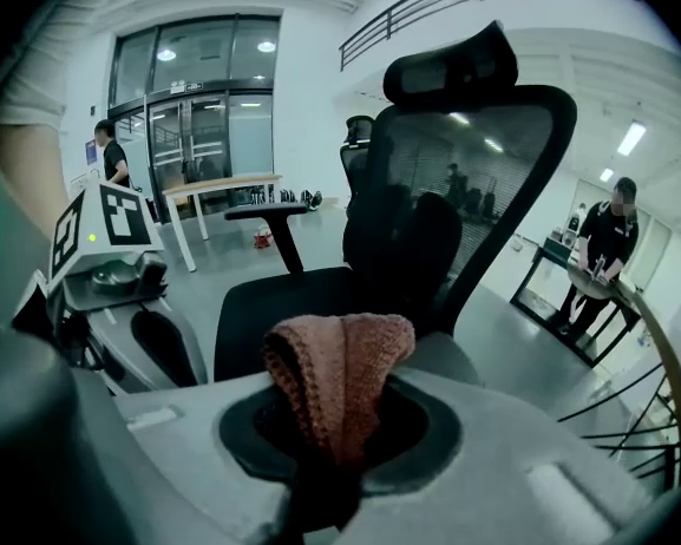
Question: Where in the image do you see an office chair, and how far from the camera (in m)?
Answer: [438, 205], 0.30 metres

Question: What distance is pixel [357, 175] from the camera at?
Answer: 1.32 metres

Question: Taking depth into account, what's the distance between pixel [323, 251] and pixel [453, 248]?
Answer: 1.60 metres

